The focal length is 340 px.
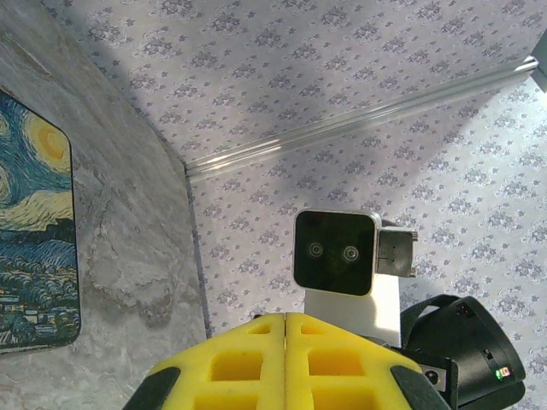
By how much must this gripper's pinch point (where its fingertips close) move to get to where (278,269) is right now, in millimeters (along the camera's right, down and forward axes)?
(13, 110, 660)

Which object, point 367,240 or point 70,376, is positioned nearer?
point 367,240

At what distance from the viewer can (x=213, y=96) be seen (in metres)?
0.729

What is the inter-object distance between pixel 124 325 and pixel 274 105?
1.850ft

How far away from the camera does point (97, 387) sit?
1.177ft

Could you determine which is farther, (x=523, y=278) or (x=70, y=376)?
(x=523, y=278)

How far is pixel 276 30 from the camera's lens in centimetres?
61.9

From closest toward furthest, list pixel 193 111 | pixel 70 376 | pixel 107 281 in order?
pixel 70 376, pixel 107 281, pixel 193 111

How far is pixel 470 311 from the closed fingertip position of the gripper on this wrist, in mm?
156

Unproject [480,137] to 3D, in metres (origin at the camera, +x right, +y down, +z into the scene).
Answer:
(0.490, -0.159, 0.778)

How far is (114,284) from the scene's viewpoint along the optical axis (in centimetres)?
45.0

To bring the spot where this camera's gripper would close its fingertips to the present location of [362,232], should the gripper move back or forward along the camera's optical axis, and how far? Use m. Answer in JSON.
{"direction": "forward", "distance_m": 0.063}

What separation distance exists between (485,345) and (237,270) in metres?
0.618

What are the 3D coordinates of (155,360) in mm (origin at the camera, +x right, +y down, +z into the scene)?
(-172, 230, 494)

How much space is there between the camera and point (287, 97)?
77.8 cm

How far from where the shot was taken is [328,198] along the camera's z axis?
2.609 ft

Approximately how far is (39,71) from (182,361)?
1.582ft

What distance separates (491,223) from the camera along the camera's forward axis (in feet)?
2.314

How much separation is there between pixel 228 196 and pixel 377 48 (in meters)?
0.477

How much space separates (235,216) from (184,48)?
0.390 metres

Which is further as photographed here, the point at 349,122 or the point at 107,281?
the point at 349,122

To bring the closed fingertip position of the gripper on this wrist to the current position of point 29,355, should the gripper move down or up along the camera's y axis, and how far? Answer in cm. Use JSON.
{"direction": "down", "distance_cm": 9.8}

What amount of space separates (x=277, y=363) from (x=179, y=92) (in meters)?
0.711

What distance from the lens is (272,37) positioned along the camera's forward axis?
2.066ft

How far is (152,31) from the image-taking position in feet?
1.864

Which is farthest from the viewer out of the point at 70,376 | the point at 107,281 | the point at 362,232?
the point at 107,281

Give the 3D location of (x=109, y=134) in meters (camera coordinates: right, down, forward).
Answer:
(-0.266, -0.116, 0.548)
